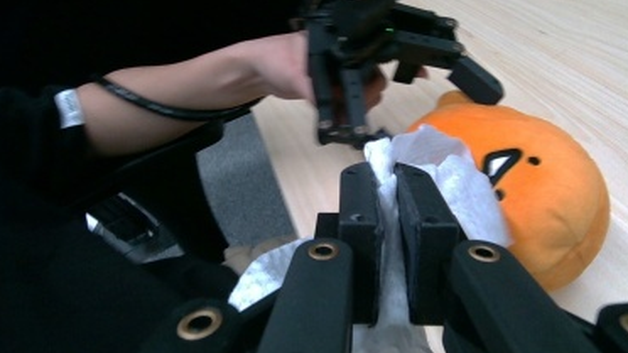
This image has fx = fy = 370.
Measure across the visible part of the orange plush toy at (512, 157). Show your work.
Real span: about 13.8 cm
Edges: (458, 91), (593, 256)
Apparent span = sqrt((593 - 458)^2 + (256 - 91)^2) = 213 px
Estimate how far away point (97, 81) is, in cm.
35.2
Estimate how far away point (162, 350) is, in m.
0.051
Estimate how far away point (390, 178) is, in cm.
10.6
